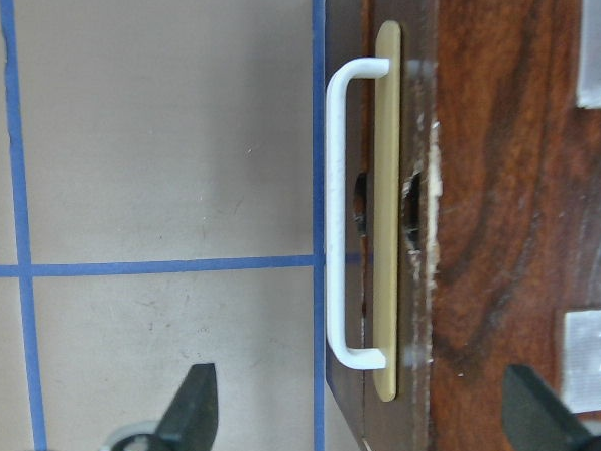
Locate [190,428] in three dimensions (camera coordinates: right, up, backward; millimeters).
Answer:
(-28, -51, -118)

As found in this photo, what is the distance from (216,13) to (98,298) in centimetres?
25.0

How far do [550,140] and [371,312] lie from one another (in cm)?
13.3

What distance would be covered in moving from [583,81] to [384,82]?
0.092 metres

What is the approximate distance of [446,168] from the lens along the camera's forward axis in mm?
203

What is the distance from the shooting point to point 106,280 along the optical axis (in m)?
0.387

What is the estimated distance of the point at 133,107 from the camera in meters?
0.376

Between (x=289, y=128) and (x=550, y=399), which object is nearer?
(x=550, y=399)

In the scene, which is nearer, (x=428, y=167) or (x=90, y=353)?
(x=428, y=167)

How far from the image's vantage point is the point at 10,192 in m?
0.368

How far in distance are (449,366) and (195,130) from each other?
27.2cm

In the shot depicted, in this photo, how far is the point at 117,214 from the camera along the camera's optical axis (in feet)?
1.256

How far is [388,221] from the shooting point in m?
0.244

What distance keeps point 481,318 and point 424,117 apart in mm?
96

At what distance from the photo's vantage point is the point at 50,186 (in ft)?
1.222

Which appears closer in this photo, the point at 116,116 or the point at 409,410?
the point at 409,410

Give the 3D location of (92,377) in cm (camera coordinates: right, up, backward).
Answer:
(-17.3, -12.7, -39.3)

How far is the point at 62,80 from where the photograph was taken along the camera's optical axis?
14.39 inches

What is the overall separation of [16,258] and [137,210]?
10.0 cm

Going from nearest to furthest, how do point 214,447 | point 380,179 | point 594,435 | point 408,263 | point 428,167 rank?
1. point 594,435
2. point 428,167
3. point 408,263
4. point 380,179
5. point 214,447

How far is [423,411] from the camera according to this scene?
219 mm

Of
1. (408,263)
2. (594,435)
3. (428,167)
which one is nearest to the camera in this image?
(594,435)

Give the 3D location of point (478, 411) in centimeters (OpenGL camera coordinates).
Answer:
(8.4, -8.8, -21.9)
